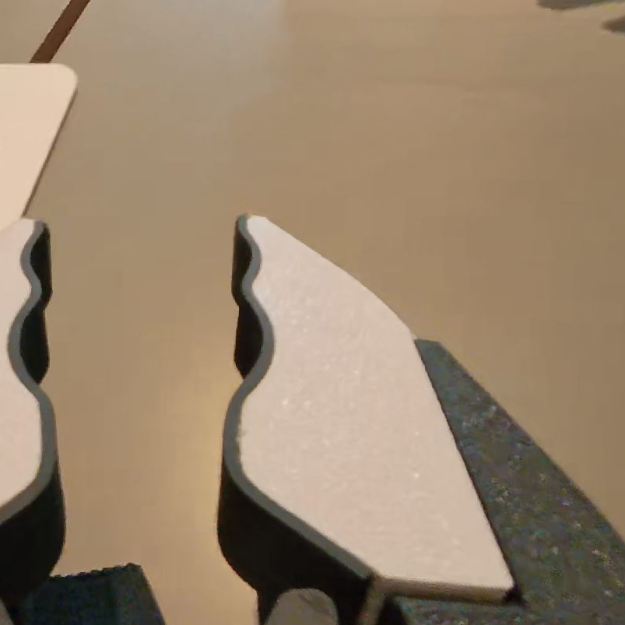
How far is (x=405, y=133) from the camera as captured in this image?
0.442m

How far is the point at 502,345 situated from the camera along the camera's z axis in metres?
0.370

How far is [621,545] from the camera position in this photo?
77mm

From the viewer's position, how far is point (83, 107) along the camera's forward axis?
456mm

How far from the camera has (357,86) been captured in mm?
463

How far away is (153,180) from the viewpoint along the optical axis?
0.422 meters

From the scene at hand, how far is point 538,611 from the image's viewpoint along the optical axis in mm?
68

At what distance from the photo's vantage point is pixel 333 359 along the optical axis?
0.303 ft

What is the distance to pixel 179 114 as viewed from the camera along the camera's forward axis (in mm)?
452
